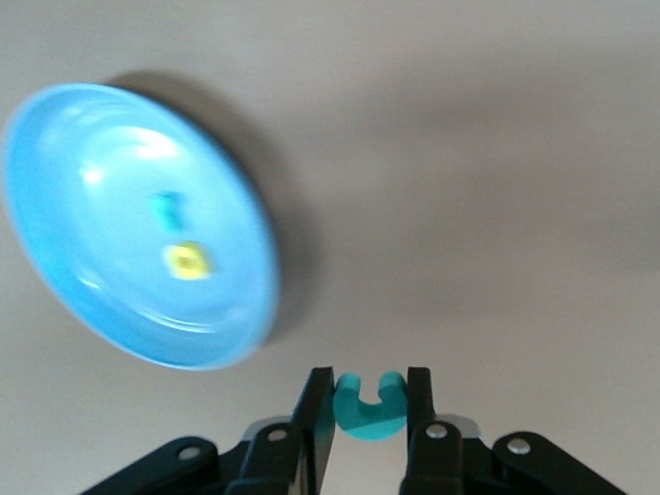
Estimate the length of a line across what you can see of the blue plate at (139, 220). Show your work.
Real span ≈ 19.7 cm
Edges: (22, 105), (260, 343)
Span in pixels = √((260 − 22)² + (343 − 105)²) = 337 px
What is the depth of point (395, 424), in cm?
14.9
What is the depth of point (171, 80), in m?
0.269
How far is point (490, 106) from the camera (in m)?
0.223
